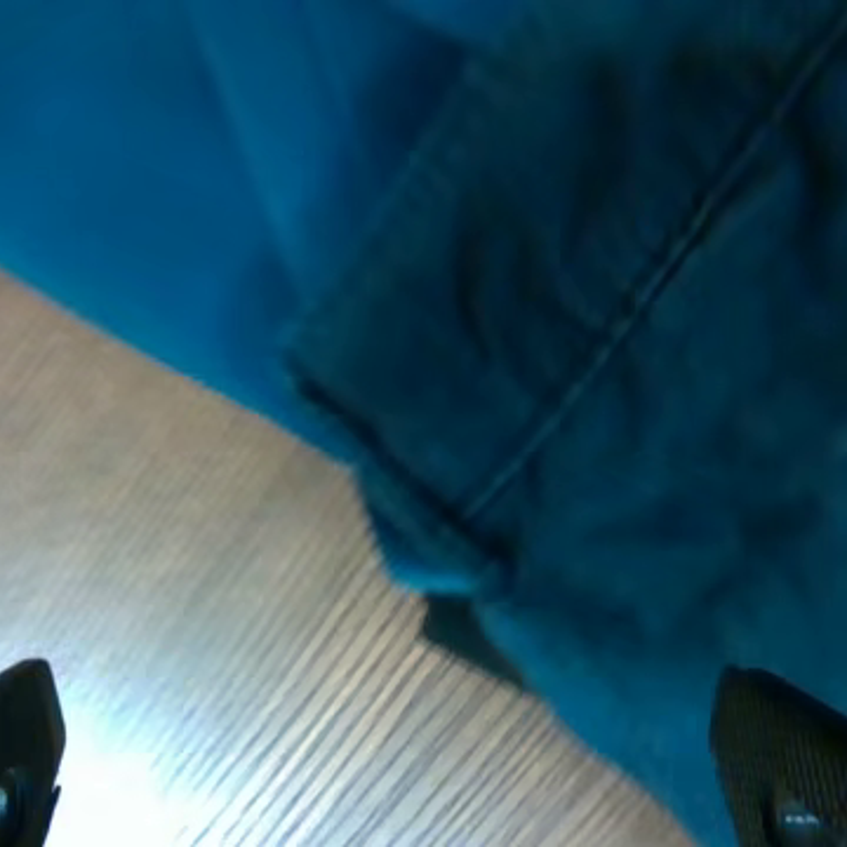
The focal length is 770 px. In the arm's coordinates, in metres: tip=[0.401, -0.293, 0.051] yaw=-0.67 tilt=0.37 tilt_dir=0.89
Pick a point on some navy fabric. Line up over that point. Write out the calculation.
Navy fabric: at (725, 351)
Spot straight below the gripper: (402, 590)
Gap right in the image ≈ 0.059 m
Gap up in the image ≈ 0.045 m
Image right, in the arm's axes = (cos(yaw), sin(yaw)) = (cos(-0.67), sin(-0.67)) = (0.784, -0.621)
Image up, in the arm's axes = (-sin(yaw), cos(yaw)) = (0.621, 0.784)
Move = gap right × image right + gap up × image up = 0.059 × (0.784, -0.621) + 0.045 × (0.621, 0.784) = (0.074, -0.001) m
New position = tip + move = (0.401, -0.293) + (0.074, -0.001) = (0.475, -0.294) m
Length of the move = √(0.074² + (-0.001)²) = 0.074 m
Lined up to begin with (within 0.02 m)? 0.074 ≥ 0.02, so no
